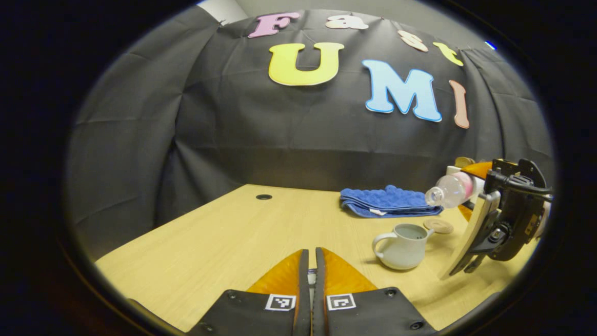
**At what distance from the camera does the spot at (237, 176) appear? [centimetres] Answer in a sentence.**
The distance between the lens and the spot at (237, 176) is 72.2 cm.

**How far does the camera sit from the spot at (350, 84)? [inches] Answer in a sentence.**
Along the camera's viewing axis, the spot at (350, 84) is 23.3 in out.

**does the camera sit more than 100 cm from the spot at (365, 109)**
No

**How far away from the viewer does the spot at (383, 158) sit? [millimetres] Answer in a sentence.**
The spot at (383, 158) lies at roughly 606 mm from the camera.

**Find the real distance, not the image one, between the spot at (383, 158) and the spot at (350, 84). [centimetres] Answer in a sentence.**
The real-world distance between the spot at (383, 158) and the spot at (350, 84) is approximately 38.8 cm.

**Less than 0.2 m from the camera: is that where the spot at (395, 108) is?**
No

